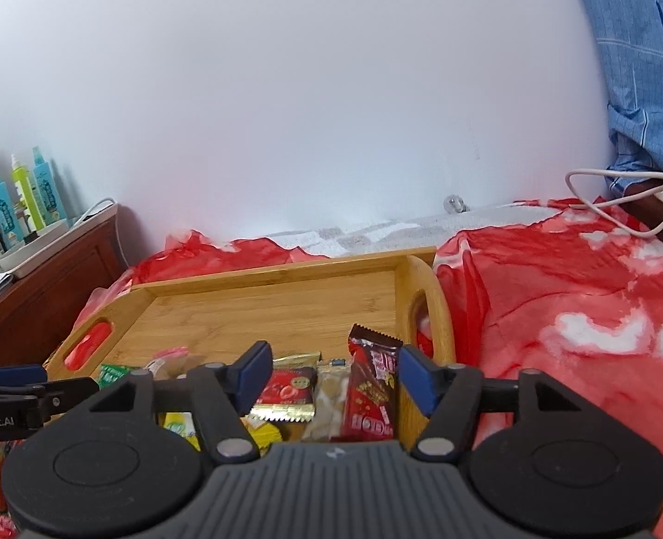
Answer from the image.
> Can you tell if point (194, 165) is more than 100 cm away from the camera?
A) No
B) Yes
A
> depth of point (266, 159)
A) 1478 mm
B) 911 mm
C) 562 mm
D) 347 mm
C
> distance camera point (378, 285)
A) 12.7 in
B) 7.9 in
A
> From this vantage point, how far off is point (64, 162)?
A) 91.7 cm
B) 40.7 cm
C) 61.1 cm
C
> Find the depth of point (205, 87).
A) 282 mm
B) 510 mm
B
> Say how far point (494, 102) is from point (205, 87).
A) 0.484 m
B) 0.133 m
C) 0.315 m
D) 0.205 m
A
